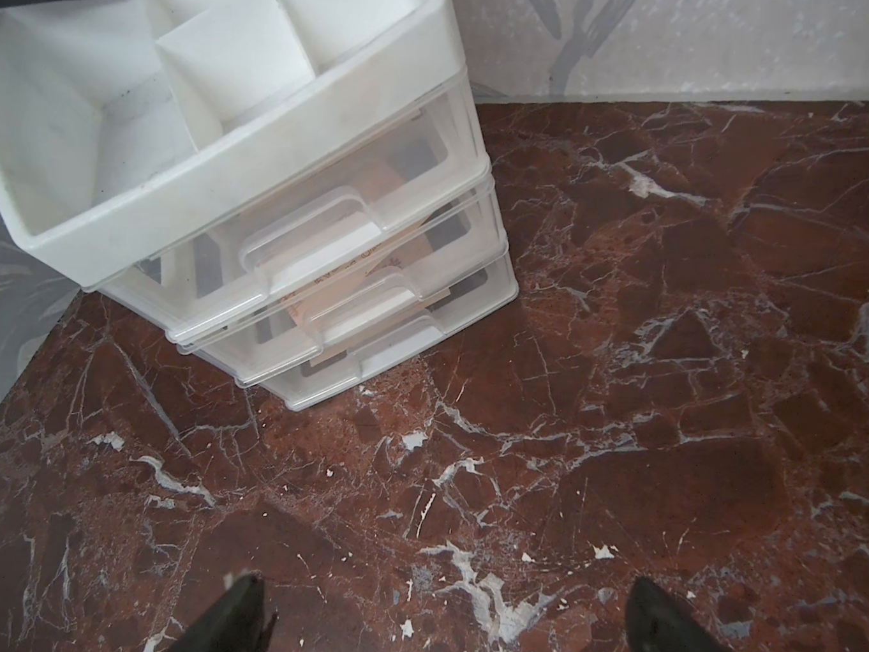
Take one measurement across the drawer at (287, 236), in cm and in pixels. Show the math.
Physical span ≈ 22.2 cm
Edge pixels: (146, 318), (476, 127)
Span in pixels = √((476 - 146)² + (318 - 127)²) = 381 px
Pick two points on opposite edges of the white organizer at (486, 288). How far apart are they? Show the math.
Physical span ≈ 22.4 cm
Edge pixels: (281, 398), (513, 276)
Span in pixels = √((513 - 281)² + (398 - 276)²) = 262 px
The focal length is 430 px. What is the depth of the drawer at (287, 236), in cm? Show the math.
Distance from the camera = focal length · physical span / span in pixels = 430 · 22.2 / 381 = 25.1 cm
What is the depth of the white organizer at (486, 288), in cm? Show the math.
Distance from the camera = focal length · physical span / span in pixels = 430 · 22.4 / 262 = 36.8 cm
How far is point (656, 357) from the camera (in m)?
0.326
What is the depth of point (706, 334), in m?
0.322
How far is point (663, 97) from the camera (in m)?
0.437
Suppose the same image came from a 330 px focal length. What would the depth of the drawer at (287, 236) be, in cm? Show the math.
Distance from the camera = focal length · physical span / span in pixels = 330 · 22.2 / 381 = 19.2 cm
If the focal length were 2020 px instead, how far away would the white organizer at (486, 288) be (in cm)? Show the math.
Distance from the camera = focal length · physical span / span in pixels = 2020 · 22.4 / 262 = 172.7 cm
